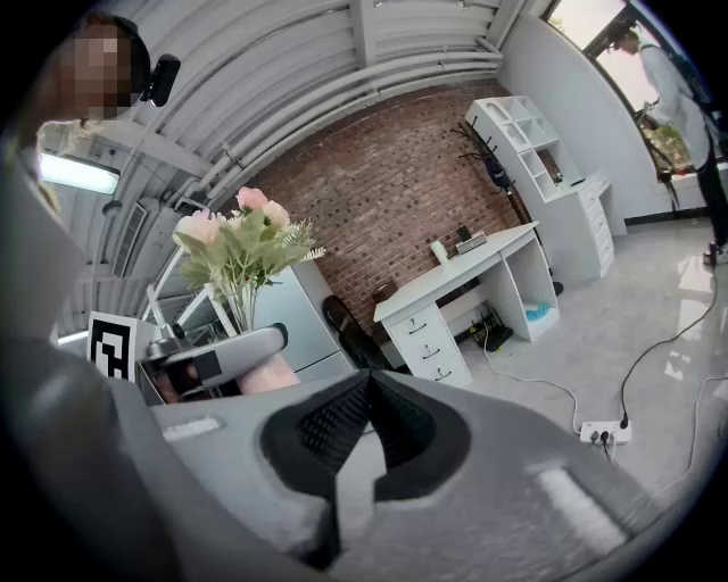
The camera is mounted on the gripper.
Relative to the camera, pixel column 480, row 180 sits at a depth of 135.1 centimeters.
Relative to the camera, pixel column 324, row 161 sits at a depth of 145.7 centimeters.
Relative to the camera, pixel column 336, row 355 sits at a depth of 95.7 centimeters.
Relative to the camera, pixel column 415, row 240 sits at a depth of 147.3 centimeters.
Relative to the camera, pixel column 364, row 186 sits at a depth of 145.6 centimeters.
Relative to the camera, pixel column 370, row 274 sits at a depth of 153.6 centimeters.
